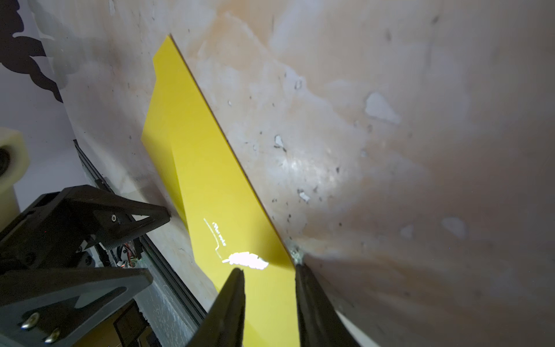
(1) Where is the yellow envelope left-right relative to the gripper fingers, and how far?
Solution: left: 2.6 centimeters
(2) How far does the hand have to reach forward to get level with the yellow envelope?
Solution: ~3.2 centimeters
